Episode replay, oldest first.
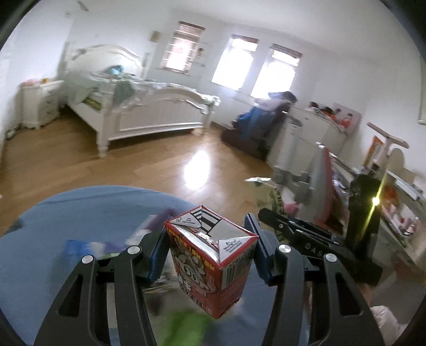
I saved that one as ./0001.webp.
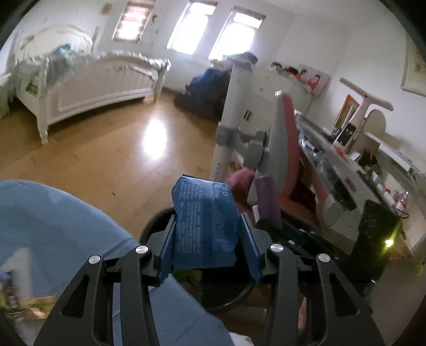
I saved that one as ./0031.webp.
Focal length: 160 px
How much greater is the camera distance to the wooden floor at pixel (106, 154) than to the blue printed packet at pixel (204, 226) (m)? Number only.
0.96
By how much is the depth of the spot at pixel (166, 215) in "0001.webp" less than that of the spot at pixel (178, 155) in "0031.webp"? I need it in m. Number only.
1.12
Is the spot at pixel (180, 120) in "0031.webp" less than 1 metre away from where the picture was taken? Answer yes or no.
no
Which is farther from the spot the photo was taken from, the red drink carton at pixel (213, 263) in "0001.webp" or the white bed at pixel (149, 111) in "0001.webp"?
white bed
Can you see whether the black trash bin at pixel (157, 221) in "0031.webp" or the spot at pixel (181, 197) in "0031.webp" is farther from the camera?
black trash bin at pixel (157, 221) in "0031.webp"
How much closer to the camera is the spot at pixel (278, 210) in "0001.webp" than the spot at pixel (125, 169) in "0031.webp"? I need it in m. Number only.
0.86
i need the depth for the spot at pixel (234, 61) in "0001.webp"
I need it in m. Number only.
3.09
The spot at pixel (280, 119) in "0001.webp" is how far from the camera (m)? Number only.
2.49
